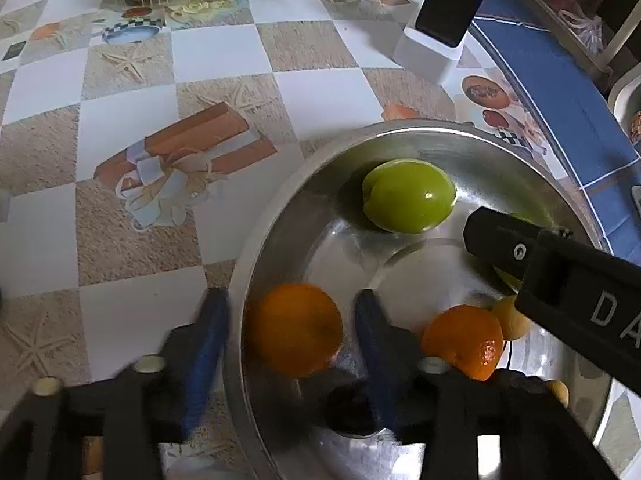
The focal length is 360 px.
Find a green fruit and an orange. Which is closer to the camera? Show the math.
Green fruit: at (408, 196), depth ≈ 16.2 cm
Orange: at (295, 324), depth ≈ 10.8 cm
Depths: 10.8 < 16.2
Closer to the camera: orange
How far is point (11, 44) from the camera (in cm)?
22.4
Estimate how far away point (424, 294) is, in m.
0.172
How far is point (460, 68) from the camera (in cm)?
26.7
